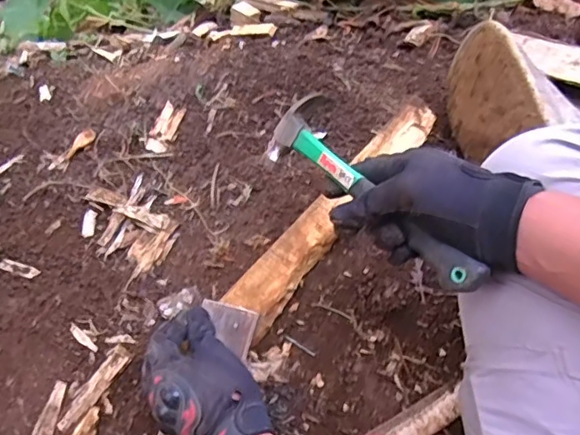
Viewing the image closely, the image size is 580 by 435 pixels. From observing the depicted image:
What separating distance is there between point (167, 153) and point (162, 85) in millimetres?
171

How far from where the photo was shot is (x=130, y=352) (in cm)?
60.4

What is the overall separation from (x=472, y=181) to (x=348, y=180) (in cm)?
12.2

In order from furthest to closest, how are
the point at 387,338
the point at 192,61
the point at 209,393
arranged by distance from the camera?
the point at 192,61
the point at 387,338
the point at 209,393

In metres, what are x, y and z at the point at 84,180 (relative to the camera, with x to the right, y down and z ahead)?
(-0.279, -0.050, 0.735)

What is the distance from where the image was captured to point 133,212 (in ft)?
2.241

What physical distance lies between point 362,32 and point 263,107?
20.6 centimetres

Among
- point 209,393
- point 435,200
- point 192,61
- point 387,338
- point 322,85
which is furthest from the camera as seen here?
point 192,61

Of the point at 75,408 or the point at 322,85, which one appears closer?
the point at 75,408

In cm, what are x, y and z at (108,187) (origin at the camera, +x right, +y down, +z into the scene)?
(-23.7, -4.0, 70.9)

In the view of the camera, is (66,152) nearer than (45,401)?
No

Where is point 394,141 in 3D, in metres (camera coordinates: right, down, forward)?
(0.126, -0.092, 0.651)

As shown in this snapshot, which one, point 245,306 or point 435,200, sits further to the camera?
point 245,306

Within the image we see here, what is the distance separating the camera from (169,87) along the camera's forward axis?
0.864 meters

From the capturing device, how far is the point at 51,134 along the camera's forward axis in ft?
2.654

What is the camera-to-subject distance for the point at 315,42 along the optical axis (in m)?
0.840

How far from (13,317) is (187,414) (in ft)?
0.985

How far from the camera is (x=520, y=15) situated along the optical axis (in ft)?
2.606

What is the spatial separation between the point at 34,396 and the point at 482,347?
1.582ft

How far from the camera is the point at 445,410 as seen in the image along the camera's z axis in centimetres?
55.1

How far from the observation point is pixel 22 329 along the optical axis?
63.0 centimetres

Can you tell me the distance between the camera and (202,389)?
0.476 m

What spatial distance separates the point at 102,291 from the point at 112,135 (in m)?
0.241
